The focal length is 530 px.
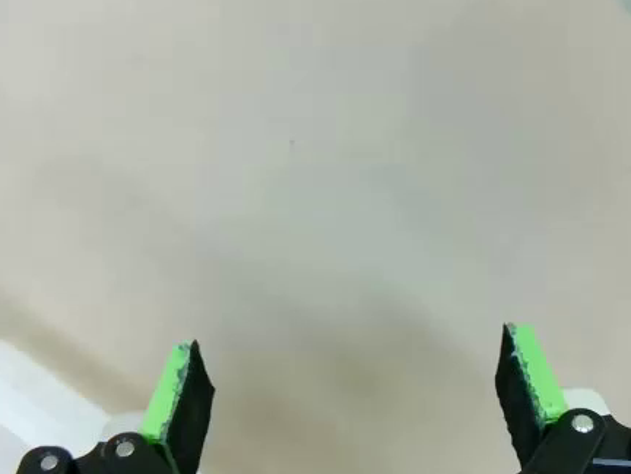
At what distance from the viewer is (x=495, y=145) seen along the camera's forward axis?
0.257 meters

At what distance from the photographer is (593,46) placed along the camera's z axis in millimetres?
267

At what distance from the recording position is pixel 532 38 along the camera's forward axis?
263mm

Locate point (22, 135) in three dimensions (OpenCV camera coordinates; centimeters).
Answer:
(-14.7, -5.0, 23.5)

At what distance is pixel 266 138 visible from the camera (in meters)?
0.246

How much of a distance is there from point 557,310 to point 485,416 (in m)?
0.066

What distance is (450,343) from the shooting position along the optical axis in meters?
0.248

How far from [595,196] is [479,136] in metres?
0.075

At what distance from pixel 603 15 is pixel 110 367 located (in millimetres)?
336

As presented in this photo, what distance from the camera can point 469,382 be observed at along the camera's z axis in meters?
0.247

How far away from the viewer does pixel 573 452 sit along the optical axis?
0.088 m

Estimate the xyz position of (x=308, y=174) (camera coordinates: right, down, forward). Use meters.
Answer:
(-0.003, -0.029, 0.247)

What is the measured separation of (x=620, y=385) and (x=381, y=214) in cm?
16.9

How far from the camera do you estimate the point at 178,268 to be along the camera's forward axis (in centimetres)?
23.8

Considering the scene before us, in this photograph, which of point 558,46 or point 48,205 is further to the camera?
point 558,46

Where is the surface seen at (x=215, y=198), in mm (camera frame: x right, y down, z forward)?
(-46, -18, 242)

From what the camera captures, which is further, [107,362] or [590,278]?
[590,278]

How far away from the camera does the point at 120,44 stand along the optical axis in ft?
0.796

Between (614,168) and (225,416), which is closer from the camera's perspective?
(225,416)

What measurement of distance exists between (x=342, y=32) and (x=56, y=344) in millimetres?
208

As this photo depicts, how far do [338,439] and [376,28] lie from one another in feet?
0.669
